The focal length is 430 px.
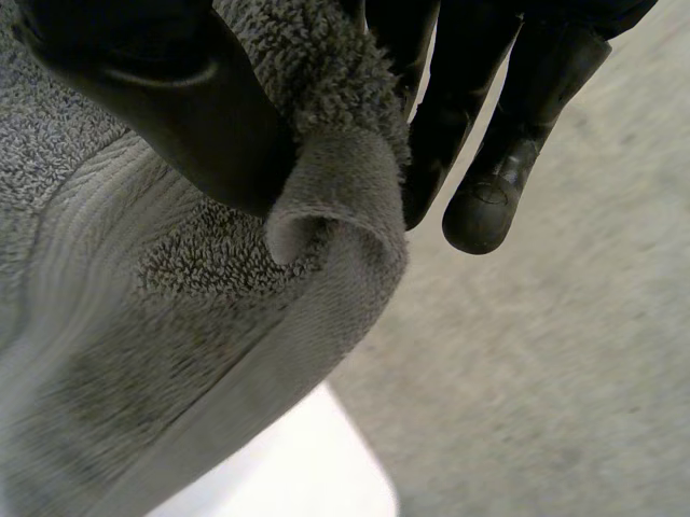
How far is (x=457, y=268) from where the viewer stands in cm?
66.5

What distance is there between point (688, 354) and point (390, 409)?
0.428 metres

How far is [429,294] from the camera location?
0.681m

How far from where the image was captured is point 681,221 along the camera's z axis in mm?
544

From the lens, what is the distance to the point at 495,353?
652mm

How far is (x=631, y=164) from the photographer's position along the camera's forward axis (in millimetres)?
555

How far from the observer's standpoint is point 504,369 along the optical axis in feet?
2.127

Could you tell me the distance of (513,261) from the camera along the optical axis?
0.636 m

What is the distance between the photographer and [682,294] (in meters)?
0.561

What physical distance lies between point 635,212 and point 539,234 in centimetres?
12.1

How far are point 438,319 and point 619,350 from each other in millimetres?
253

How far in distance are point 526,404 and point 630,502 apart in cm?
18.6

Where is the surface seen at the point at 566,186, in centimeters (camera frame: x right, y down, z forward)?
(31.7, -9.6, 59.4)

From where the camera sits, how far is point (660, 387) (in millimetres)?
578

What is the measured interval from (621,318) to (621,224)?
0.429 ft

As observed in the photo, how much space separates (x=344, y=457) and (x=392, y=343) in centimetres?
19.2

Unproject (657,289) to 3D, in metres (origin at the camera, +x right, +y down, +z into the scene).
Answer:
(0.426, 0.046, 0.568)

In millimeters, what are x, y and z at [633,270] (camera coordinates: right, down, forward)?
(399, 22, 575)
